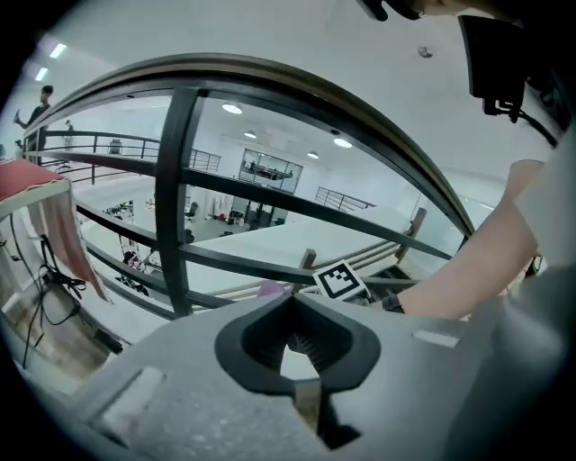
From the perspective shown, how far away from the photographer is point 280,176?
24.373 ft

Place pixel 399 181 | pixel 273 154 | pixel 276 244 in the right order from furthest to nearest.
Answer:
pixel 273 154 > pixel 399 181 > pixel 276 244

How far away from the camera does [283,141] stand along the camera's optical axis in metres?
5.163

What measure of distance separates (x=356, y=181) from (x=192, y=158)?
20.173 ft

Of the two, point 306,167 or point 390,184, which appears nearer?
point 390,184

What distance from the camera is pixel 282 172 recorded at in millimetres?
7374

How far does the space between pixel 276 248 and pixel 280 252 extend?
95mm

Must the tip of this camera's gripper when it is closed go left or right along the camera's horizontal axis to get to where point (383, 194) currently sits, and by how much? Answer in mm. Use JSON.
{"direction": "right", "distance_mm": 2672}

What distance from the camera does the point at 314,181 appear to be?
757.9 centimetres

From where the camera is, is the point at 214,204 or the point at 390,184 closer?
the point at 390,184

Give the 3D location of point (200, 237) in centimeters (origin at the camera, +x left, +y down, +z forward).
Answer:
(410.0, 49.5, 555.8)

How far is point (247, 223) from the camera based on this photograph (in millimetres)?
8071

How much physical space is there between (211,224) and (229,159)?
365.6cm

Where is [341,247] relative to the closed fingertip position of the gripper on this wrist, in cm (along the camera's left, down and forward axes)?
(-84.0, 28.7, 202.6)

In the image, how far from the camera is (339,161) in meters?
5.953

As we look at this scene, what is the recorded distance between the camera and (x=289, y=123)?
507.1 centimetres

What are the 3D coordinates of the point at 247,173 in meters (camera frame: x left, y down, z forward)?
(2.349, -2.985, 7.157)

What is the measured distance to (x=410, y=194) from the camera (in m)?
3.265

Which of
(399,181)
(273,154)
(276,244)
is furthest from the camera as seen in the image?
(273,154)

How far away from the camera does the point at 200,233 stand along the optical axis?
5.811 m

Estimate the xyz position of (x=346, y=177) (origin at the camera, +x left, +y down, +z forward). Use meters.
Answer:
(-2.386, -2.071, 5.359)

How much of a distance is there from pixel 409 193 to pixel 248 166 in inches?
290.04

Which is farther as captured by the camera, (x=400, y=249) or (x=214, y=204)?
(x=214, y=204)

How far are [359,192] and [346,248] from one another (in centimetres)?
314.1

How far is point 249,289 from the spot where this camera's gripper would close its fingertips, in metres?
2.416

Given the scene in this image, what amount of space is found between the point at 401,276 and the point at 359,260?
3.057ft

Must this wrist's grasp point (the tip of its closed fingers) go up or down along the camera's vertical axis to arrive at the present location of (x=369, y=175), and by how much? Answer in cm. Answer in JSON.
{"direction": "up", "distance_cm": 177.1}
